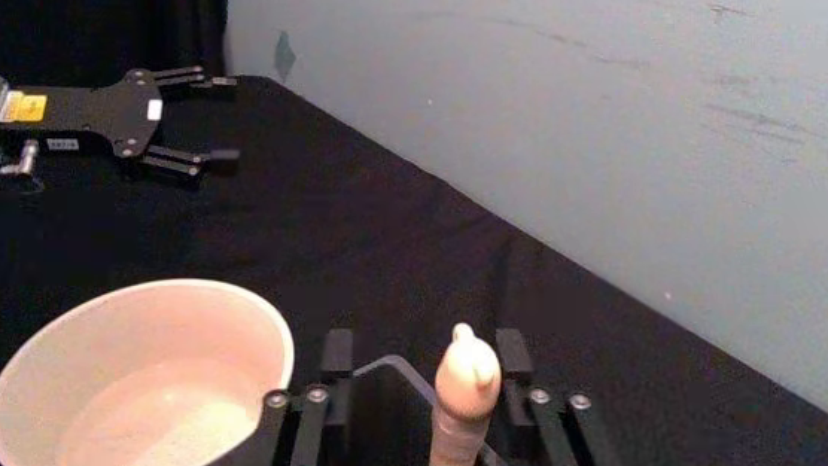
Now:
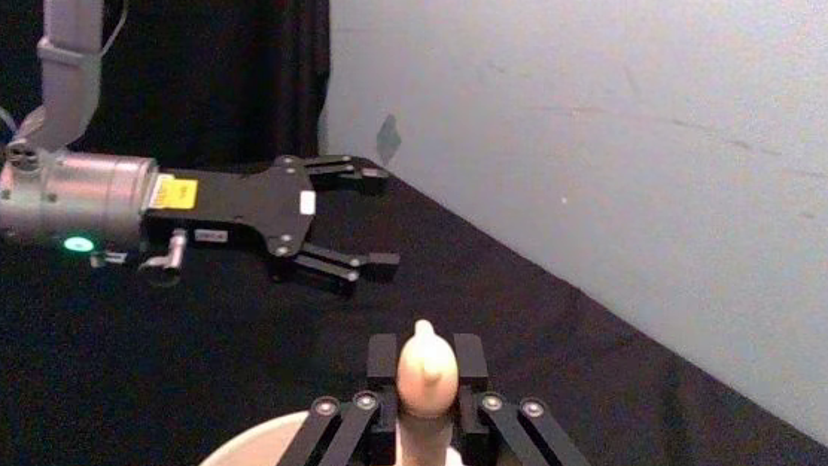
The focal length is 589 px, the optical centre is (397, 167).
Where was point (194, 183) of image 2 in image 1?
[43, 98]
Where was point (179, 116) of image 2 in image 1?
[76, 46]
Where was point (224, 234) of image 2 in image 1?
[74, 142]
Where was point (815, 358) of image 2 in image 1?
[615, 218]
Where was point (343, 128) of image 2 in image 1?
[245, 47]
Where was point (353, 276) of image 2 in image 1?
[194, 170]
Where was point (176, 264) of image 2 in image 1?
[27, 170]
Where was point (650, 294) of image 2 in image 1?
[499, 179]
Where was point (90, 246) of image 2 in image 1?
out of view
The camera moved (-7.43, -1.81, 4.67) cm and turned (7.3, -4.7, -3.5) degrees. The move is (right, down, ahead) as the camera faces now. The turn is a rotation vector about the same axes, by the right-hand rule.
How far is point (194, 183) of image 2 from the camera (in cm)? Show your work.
Same point in image 1: (43, 98)
Lens distortion: small
With the camera's turn undone = (43, 98) rotated by (-7.3, 4.7, 3.5) degrees = (111, 156)
Shift in x = 111 − 194 = -83 px
Pixels from centre = 111 − 397 = -286 px
Depth = (focal length × move right − pixels from centre × move ahead) / shift = (589 × (-7.43) − (-286) × 4.67) / (-83) = (-4376.27 − (-1335.62)) / (-83) = -3040.65 / (-83) = 36.6 cm
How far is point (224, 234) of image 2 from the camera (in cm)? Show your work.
Same point in image 1: (74, 142)
Lens distortion: small
With the camera's turn undone = (74, 142) rotated by (-7.3, 4.7, 3.5) degrees = (134, 199)
Shift in x = 134 − 224 = -90 px
Pixels from centre = 134 − 397 = -263 px
Depth = (focal length × move right − pixels from centre × move ahead) / shift = (589 × (-7.43) − (-263) × 4.67) / (-90) = (-4376.27 − (-1228.21)) / (-90) = -3148.06 / (-90) = 35.0 cm
